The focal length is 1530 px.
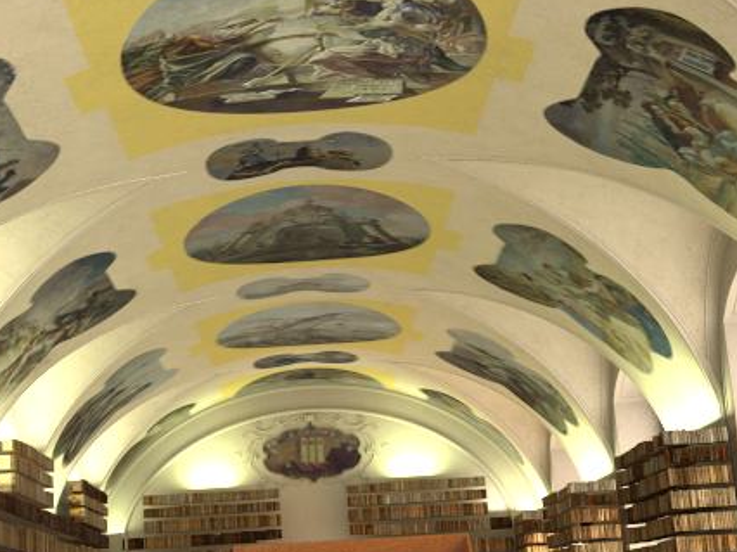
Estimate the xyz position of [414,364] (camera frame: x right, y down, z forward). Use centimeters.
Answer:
(101, 199, 3480)

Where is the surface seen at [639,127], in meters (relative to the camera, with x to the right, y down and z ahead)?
(2.87, -1.59, 16.86)

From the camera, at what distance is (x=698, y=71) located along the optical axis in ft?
49.1

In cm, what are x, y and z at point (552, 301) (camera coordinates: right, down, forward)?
(291, 42, 2492)

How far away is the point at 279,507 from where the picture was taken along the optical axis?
3763 cm

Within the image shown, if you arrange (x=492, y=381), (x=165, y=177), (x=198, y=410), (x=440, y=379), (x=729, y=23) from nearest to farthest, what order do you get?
(x=729, y=23) → (x=165, y=177) → (x=492, y=381) → (x=440, y=379) → (x=198, y=410)

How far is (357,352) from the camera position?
34582 millimetres

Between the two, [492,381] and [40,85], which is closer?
[40,85]

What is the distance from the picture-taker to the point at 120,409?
107ft

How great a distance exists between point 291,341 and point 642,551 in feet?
38.6

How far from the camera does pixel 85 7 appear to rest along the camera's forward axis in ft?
46.2

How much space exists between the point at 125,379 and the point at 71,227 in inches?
415

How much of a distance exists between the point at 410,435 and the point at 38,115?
24112 mm

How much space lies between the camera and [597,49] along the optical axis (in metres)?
15.4

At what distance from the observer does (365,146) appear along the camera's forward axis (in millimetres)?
19728

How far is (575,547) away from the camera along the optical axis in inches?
1129

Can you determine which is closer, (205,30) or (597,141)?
(205,30)

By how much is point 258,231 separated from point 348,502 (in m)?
15.6

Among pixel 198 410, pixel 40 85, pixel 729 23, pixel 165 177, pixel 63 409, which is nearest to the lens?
pixel 729 23

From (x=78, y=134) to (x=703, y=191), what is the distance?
22.9 ft

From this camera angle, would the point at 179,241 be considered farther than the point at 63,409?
No

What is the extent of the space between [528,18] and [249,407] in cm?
2497

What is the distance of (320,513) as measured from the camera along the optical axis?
3846 centimetres
